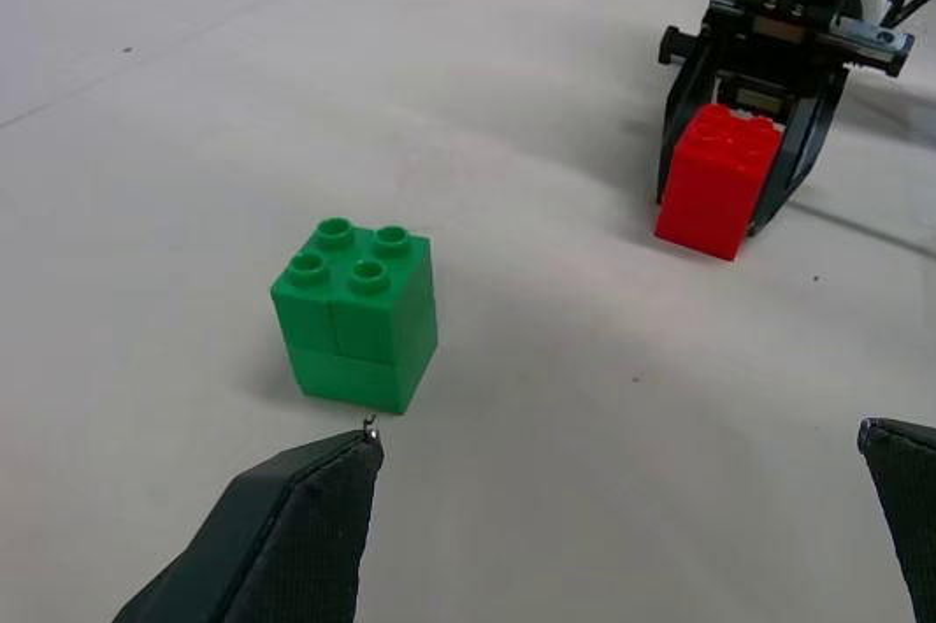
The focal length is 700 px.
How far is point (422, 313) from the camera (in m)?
0.18
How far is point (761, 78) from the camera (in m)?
0.26
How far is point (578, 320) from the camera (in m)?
0.22
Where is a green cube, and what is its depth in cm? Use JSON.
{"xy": [357, 315], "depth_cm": 16.2}
